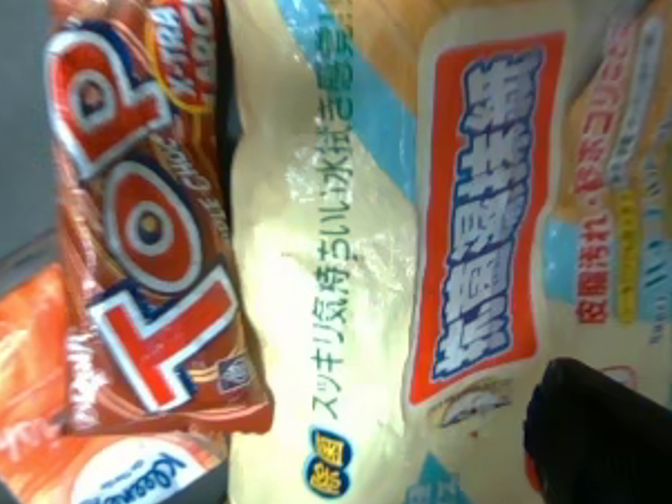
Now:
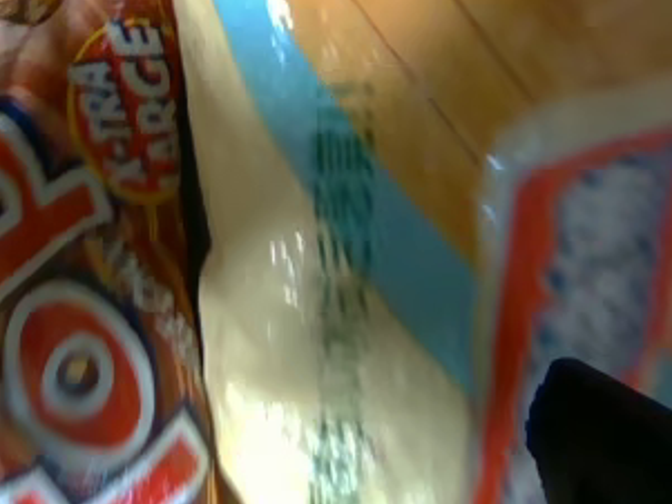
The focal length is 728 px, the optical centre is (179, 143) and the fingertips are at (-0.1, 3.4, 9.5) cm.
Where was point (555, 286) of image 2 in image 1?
[467, 138]
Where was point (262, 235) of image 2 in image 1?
[282, 103]
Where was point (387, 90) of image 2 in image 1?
[360, 3]
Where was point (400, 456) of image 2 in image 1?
[376, 260]
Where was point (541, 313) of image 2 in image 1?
[460, 157]
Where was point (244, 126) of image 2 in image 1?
[273, 27]
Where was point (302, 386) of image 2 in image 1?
[308, 217]
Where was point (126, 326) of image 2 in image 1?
[179, 200]
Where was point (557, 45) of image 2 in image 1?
out of view
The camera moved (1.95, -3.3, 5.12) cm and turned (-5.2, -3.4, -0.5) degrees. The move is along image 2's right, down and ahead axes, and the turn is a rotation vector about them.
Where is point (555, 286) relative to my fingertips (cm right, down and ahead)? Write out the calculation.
In image 1: (467, 138)
Lens distortion: small
Corrected for the turn = (467, 138) rotated by (5.2, 3.4, 0.5) degrees = (520, 73)
Shift in y = 73 - 286 = -213 px
Pixels from centre = 73 - 143 = -70 px
Depth = (focal length · move down - pixels from centre · move ahead) / shift = (728 · (-3.3) - (-70) · 5.12) / (-213) = (-2402.4 - (-358.4)) / (-213) = -2044 / (-213) = 9.6 cm
Right of the camera = (x - centre x) · depth / focal length = (555 - 179) · 9.6 / 728 = 5.0 cm
Down from the camera = (y - centre y) · depth / focal length = (286 - 143) · 9.6 / 728 = 1.9 cm
Offset = (right, down, depth) - fingertips = (5.0, 1.9, 9.6) - (-0.1, 3.4, 9.5) = (5.1, -1.5, 0.1) cm
Between the fingers? no
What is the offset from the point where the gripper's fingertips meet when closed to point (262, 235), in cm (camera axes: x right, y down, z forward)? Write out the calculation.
In image 1: (282, 103)
Lens distortion: small
Corrected for the turn = (282, 103) rotated by (5.2, 3.4, 0.5) degrees = (328, 37)
Shift in y = 37 - 235 = -198 px
Pixels from centre = 37 - 143 = -106 px
Depth = (focal length · move down - pixels from centre · move ahead) / shift = (728 · (-3.3) - (-106) · 5.12) / (-198) = (-2402.4 - (-542.72)) / (-198) = -1859.68 / (-198) = 9.4 cm
Right of the camera = (x - centre x) · depth / focal length = (262 - 179) · 9.4 / 728 = 1.1 cm
Down from the camera = (y - centre y) · depth / focal length = (235 - 143) · 9.4 / 728 = 1.2 cm
Offset = (right, down, depth) - fingertips = (1.1, 1.2, 9.4) - (-0.1, 3.4, 9.5) = (1.2, -2.2, -0.1) cm
Between the fingers? no
